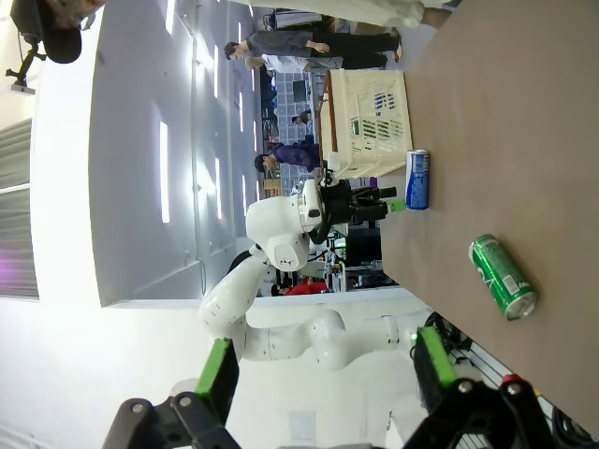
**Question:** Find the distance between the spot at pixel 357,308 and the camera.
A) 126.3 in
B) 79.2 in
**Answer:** B

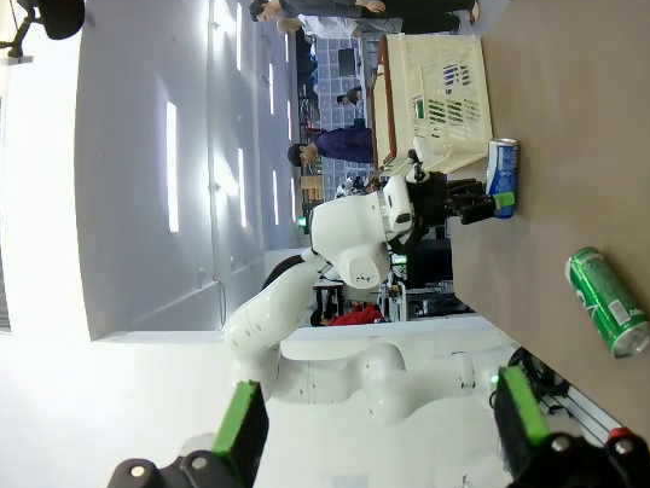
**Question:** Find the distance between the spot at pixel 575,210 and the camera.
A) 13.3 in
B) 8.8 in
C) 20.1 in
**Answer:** C

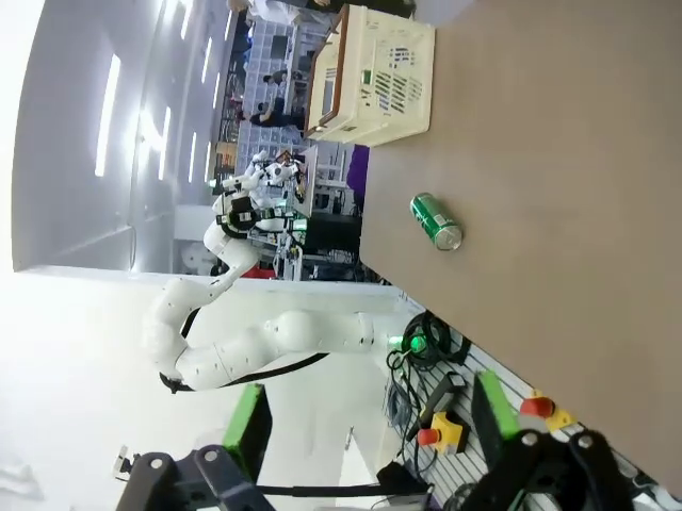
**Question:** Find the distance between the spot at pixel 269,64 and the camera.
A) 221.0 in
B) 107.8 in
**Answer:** A

